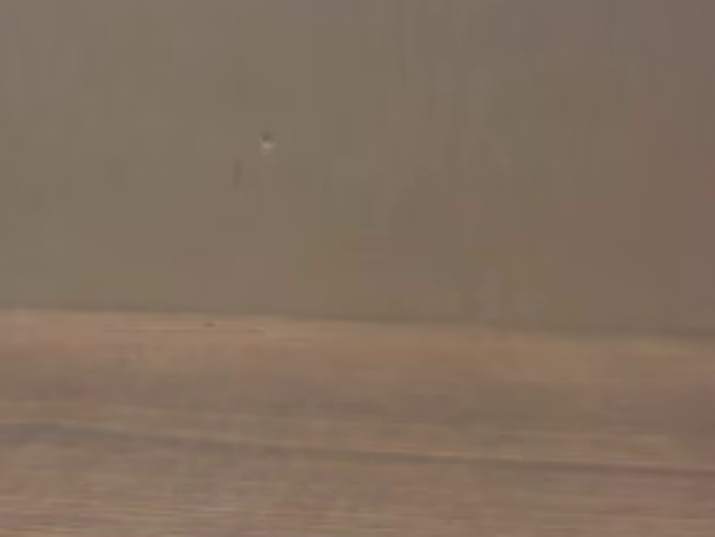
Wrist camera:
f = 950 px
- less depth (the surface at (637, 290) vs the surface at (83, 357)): surface at (83, 357)
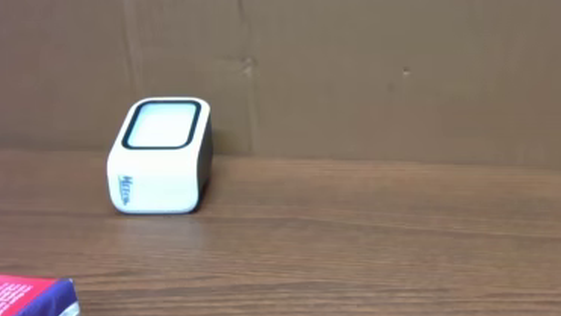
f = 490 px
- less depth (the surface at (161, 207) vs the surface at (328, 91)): surface at (161, 207)
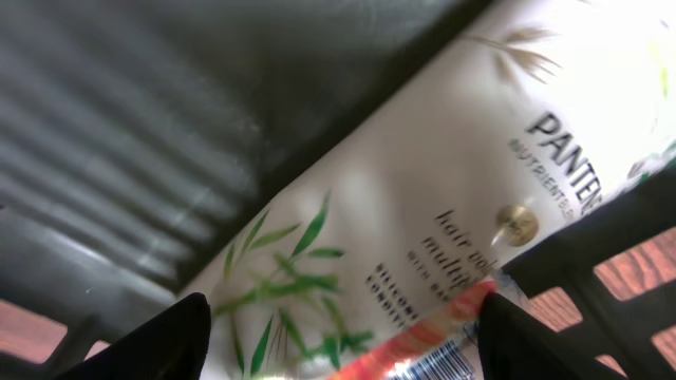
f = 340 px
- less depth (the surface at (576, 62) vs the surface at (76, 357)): surface at (576, 62)
